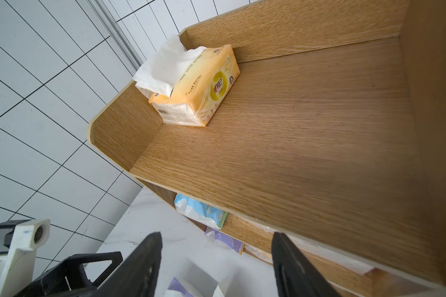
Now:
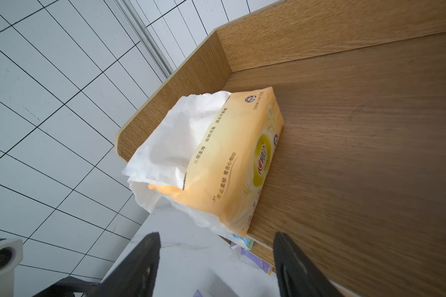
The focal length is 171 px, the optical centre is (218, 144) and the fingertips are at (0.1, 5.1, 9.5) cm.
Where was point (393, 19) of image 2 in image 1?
[325, 30]
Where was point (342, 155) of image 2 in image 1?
[285, 135]
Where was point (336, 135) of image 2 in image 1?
[283, 120]
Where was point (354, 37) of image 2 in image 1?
[300, 42]
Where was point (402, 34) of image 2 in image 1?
[333, 42]
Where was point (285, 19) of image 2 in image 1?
[245, 24]
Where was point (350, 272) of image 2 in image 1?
[284, 216]
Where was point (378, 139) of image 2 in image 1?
[311, 121]
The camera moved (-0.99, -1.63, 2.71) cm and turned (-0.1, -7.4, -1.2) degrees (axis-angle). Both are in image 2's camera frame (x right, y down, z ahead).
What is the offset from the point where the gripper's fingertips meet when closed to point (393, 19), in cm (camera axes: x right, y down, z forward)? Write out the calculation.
Same point in image 1: (325, 30)
Lens distortion: small
With the camera's turn undone = (325, 30) rotated by (0.1, 7.4, 1.2) degrees = (362, 21)
Disparity in x = 362 − 393 = -31 px
Pixels from centre = 362 − 218 = 144 px
Depth = (focal length × move right − pixels from centre × move ahead) ÷ disparity = (171 × (-0.99) − 144 × 2.71) ÷ (-31) = (-169.29 − 390.24) ÷ (-31) = -559.53 ÷ (-31) = 18.0 cm
Right of the camera ≈ 18.5 cm
Down from the camera ≈ -12.4 cm
From the fingertips = (right, down, depth) − fingertips = (18.5, -12.4, 18.0) − (0.1, 5.1, 9.5) = (18.4, -17.5, 8.5) cm
If I closed now, would that point be between the fingertips? no
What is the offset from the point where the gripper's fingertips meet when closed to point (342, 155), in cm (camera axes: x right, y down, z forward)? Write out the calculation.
Same point in image 1: (285, 135)
Lens distortion: small
With the camera's turn undone = (285, 135) rotated by (0.1, 7.4, 1.2) degrees = (312, 136)
Disparity in x = 312 − 342 = -30 px
Pixels from centre = 312 − 218 = 94 px
Depth = (focal length × move right − pixels from centre × move ahead) ÷ disparity = (171 × (-0.99) − 94 × 2.71) ÷ (-30) = (-169.29 − 254.74) ÷ (-30) = -424.03 ÷ (-30) = 14.1 cm
Right of the camera = (x − centre x) × depth ÷ focal length = (342 − 218) × 14.1 ÷ 171 = 10.2 cm
Down from the camera = (y − centre y) × depth ÷ focal length = (155 − 144) × 14.1 ÷ 171 = 0.9 cm
From the fingertips = (right, down, depth) − fingertips = (10.2, 0.9, 14.1) − (0.1, 5.1, 9.5) = (10.1, -4.2, 4.6) cm
If I closed now, would that point be between the fingertips? no
